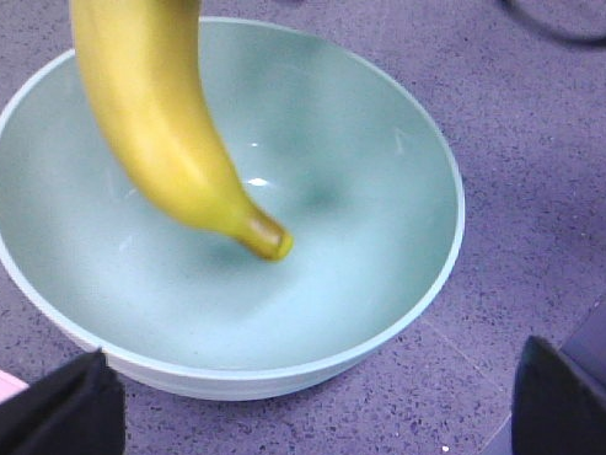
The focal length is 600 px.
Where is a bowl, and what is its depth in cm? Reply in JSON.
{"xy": [333, 148], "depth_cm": 33.9}
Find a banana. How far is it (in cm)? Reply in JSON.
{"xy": [137, 46], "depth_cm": 19.8}
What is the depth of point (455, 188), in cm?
27.0
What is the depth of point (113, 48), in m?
0.199
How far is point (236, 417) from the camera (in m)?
0.291
